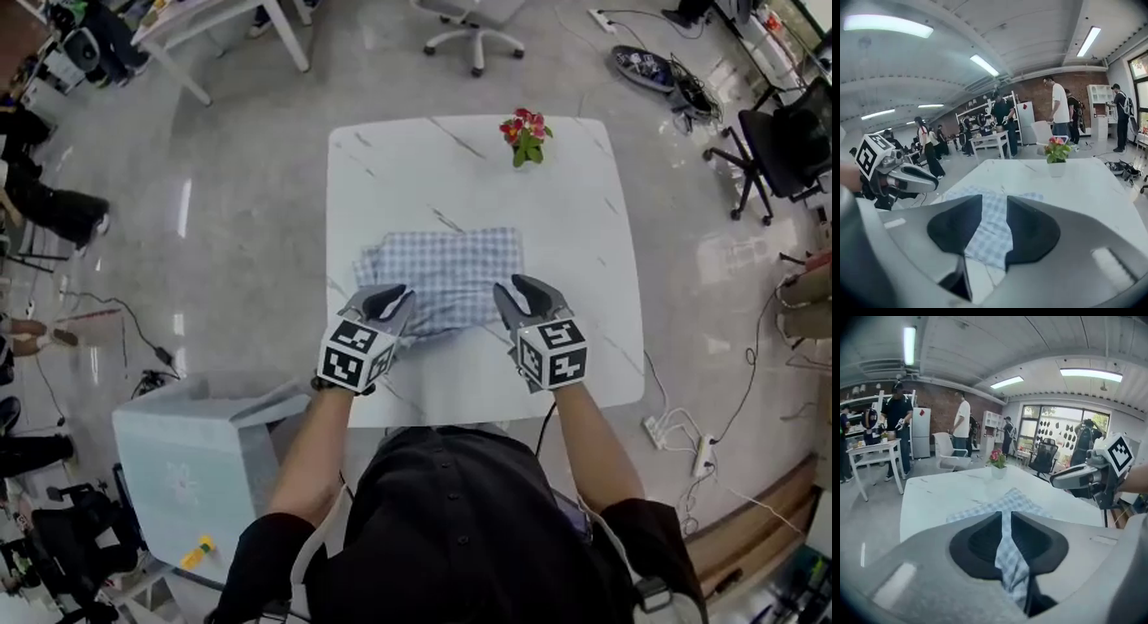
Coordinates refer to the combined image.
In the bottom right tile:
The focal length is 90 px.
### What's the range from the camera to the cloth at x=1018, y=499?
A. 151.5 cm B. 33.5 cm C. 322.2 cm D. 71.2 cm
B.

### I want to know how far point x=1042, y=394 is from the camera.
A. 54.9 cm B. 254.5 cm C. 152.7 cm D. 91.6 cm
B.

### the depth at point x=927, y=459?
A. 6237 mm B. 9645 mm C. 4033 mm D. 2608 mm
D.

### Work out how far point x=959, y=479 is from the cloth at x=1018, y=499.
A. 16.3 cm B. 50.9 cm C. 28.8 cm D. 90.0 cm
C.

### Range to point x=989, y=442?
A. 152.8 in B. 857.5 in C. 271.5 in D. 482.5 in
A.

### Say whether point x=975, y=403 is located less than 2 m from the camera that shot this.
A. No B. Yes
A.

